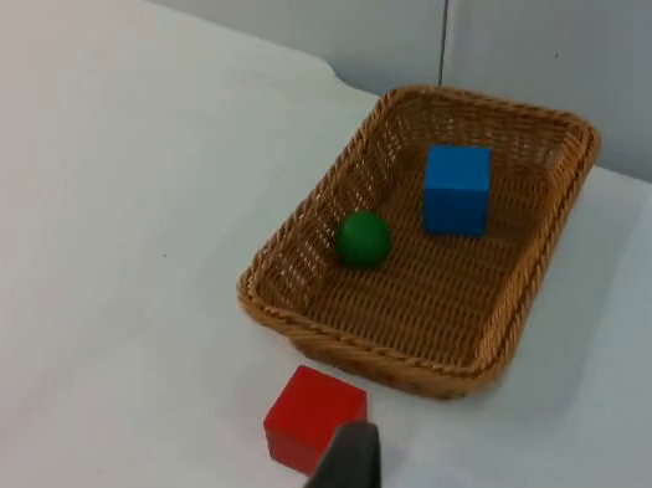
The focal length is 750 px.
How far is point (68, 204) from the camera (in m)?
0.648
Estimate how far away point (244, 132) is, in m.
0.722
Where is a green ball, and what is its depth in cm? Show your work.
Pixel: (363, 239)
Opposite edges: (363, 211), (363, 270)
Size in pixels = 270 - 211 = 59 px
Physical size ≈ 4.5 cm
Depth = focal length × physical size / size in pixels = 750 × 4.5 / 59 = 57.2 cm
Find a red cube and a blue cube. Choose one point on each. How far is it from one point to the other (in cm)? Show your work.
Red cube: pixel (309, 417), depth ≈ 46.3 cm
Blue cube: pixel (456, 188), depth ≈ 57.4 cm
Difference across the image ≈ 18.2 cm
Depth difference = 57.4 - 46.3 = 11.1 cm
Straight-line distance = √(difference across the image² + depth difference²) = √(18.2² + 11.1²) = 21.3 cm
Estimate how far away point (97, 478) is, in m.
0.484
